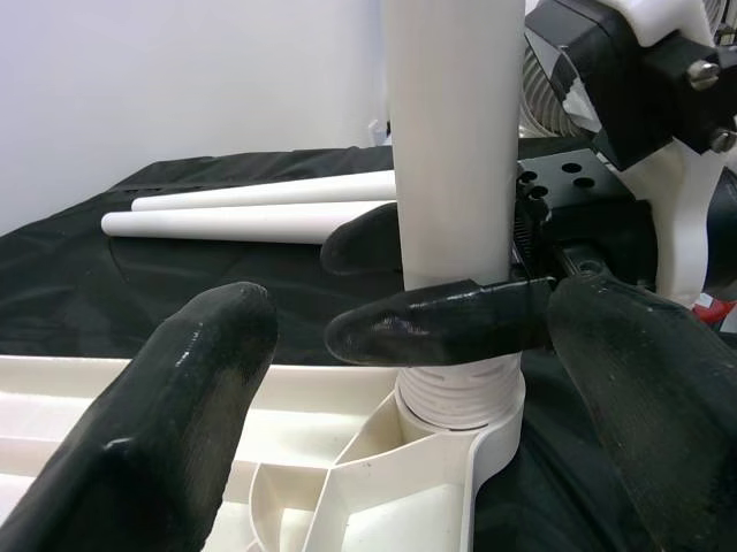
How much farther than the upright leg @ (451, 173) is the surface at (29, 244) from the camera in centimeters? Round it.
38
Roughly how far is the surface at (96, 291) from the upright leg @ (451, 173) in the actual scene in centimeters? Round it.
37
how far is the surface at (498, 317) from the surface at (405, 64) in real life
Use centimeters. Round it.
8
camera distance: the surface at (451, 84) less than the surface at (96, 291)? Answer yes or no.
Yes
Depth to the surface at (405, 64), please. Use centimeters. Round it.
12
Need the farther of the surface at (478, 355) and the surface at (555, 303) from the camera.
surface at (478, 355)
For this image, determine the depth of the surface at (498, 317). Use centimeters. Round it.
14
